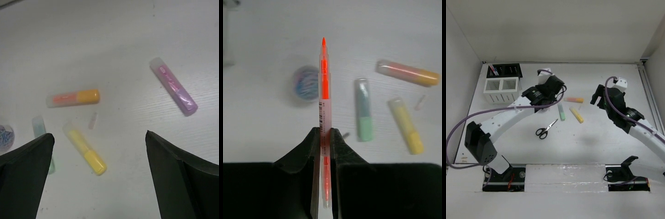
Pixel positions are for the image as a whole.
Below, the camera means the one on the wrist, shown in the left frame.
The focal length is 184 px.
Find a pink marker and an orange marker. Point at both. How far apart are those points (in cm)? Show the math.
Pink marker: at (173, 86), depth: about 31.8 cm
Orange marker: at (74, 98), depth: about 36.5 cm
Difference in the image plane: about 18.0 cm
Depth difference = 36.5 - 31.8 = 4.7 cm
Total distance = sqrt(difference in the image plane^2 + depth difference^2) = sqrt(18.0^2 + 4.7^2) = 18.6 cm
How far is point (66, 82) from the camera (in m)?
0.395
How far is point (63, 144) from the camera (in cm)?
36.9
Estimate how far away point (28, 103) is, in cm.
41.2
